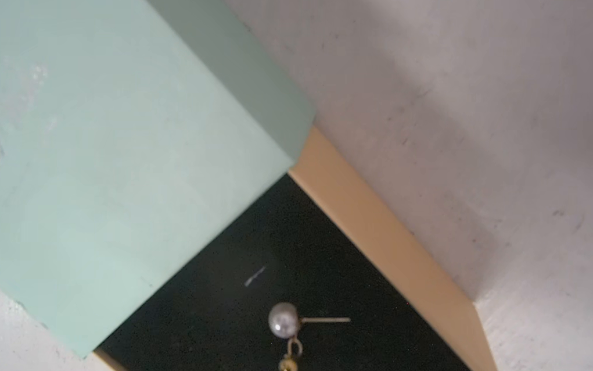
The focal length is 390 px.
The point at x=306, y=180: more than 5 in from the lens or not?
No
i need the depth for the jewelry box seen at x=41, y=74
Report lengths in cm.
Roughly 7.1 cm from the viewpoint.
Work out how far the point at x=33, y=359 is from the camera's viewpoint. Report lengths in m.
Its depth is about 0.161 m.
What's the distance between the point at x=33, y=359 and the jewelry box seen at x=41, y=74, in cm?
15.1 cm
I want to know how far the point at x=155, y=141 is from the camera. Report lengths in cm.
7.5 cm from the camera.
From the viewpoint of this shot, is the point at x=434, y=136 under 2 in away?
No
